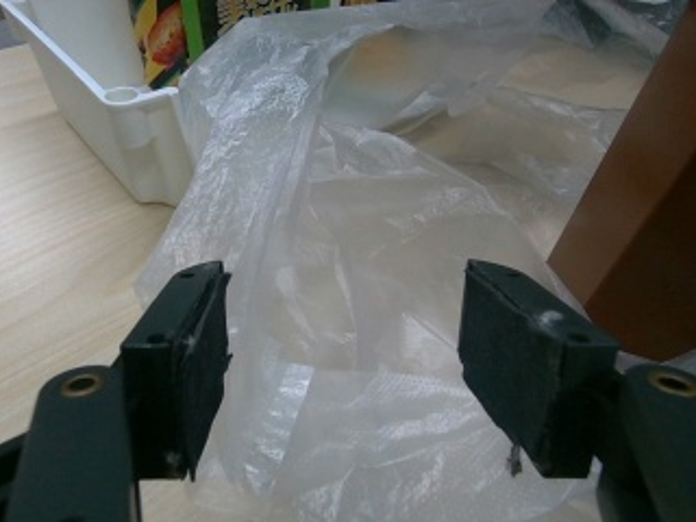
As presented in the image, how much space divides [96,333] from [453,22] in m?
0.21

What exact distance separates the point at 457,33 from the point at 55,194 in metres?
0.25

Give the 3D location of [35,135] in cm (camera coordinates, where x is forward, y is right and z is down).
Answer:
(32.5, -22.9, -9.2)

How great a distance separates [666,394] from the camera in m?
0.06

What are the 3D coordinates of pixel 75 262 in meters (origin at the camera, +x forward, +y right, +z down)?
(0.245, -0.149, 0.001)

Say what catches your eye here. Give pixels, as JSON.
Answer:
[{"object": "clear plastic bag", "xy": [357, 251]}]

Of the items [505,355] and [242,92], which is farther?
[242,92]

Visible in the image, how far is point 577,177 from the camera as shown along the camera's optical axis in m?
0.29

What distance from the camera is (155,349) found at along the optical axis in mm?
64

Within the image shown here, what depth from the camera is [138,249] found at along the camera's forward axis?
0.26m

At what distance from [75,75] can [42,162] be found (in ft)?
0.34

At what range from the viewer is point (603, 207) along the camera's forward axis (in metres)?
0.16

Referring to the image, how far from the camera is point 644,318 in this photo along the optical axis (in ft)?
0.51

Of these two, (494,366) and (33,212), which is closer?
(494,366)

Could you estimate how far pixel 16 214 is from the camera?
0.872 feet

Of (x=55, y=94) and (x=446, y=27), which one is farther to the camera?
(x=55, y=94)

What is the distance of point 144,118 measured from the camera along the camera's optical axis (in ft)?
0.73
